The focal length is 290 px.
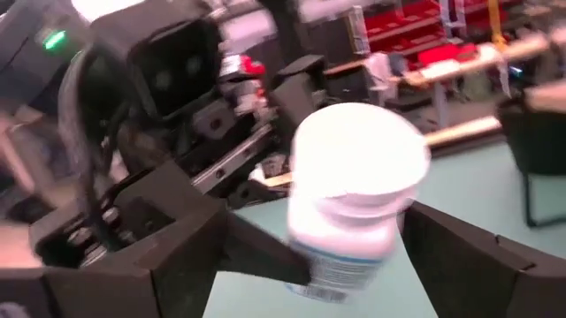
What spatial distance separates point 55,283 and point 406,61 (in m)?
3.24

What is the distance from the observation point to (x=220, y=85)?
0.496 ft

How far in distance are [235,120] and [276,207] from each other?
14.60 inches

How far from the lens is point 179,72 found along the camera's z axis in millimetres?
128

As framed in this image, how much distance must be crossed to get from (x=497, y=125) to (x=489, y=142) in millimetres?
60

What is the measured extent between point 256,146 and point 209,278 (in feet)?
0.29

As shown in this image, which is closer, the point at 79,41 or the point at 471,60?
the point at 79,41

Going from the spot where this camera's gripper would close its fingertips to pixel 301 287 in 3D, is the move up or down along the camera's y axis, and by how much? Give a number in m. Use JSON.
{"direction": "down", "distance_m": 0.027}

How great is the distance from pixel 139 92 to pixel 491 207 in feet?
1.30

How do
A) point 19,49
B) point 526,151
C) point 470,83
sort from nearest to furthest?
point 19,49 → point 526,151 → point 470,83

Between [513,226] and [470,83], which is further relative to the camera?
[470,83]

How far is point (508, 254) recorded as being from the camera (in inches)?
2.47

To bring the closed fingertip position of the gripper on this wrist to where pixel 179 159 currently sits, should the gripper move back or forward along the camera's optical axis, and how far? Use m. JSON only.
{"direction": "forward", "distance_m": 0.033}

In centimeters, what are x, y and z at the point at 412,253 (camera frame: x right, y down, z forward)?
(4.3, 3.1, 9.5)

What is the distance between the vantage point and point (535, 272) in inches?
2.18

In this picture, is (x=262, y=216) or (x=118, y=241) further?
(x=262, y=216)

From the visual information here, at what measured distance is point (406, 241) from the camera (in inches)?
3.90

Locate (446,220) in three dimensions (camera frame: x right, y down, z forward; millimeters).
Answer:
(47, 18, 83)

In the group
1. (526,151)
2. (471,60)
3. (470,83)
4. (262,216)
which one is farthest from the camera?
(470,83)

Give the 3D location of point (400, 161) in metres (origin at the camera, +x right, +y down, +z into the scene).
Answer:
(0.033, 0.000, 0.081)

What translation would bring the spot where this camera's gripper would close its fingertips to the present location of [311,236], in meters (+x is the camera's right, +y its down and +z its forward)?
(-0.002, 0.005, -0.022)

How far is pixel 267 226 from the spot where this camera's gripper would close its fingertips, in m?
0.36

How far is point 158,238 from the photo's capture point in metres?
0.07

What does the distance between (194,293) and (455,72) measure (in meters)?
2.56

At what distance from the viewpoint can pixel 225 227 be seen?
0.10 metres

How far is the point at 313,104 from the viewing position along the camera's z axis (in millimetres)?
148

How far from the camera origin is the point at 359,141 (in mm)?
86
